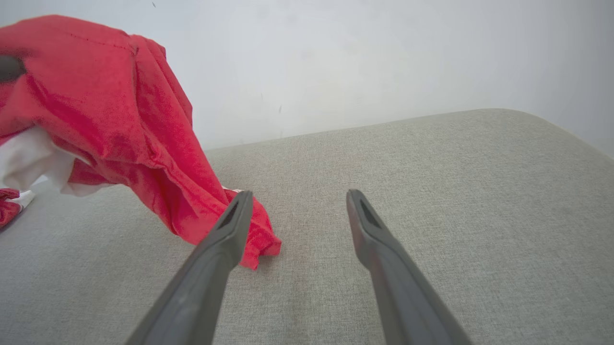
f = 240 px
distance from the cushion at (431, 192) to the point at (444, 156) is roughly 0.071 m
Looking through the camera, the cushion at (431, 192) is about 0.239 m away.
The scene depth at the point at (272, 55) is 0.474 m.
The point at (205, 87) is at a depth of 0.516 m.
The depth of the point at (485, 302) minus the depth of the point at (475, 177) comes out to -0.090 m.
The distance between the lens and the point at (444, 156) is 0.283 m.
